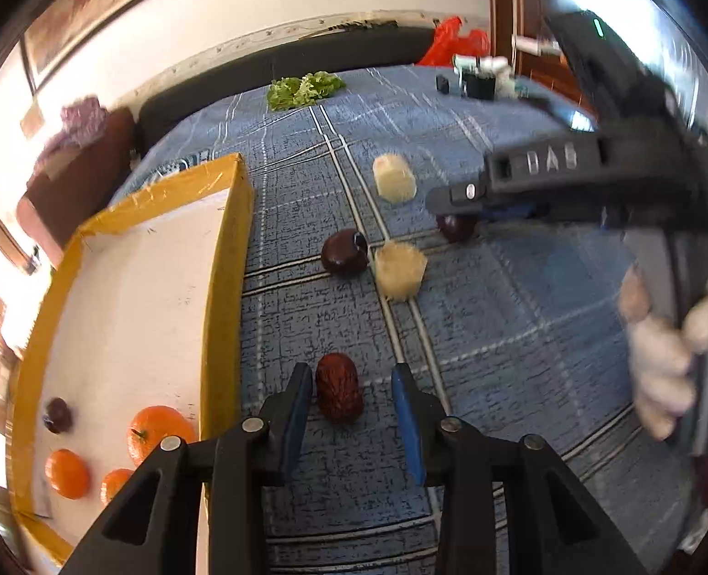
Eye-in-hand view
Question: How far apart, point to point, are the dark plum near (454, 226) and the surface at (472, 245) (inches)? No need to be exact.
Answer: 1 inch.

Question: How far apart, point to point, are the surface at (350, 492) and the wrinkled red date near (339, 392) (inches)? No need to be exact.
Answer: 2 inches.

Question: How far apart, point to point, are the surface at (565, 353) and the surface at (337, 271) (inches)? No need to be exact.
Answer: 5 inches.

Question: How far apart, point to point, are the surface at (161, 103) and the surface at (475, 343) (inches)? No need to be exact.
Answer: 69 inches.

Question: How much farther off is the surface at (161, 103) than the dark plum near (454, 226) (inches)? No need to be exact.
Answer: 34 inches.

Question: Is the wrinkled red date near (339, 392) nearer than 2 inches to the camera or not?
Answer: Nope.

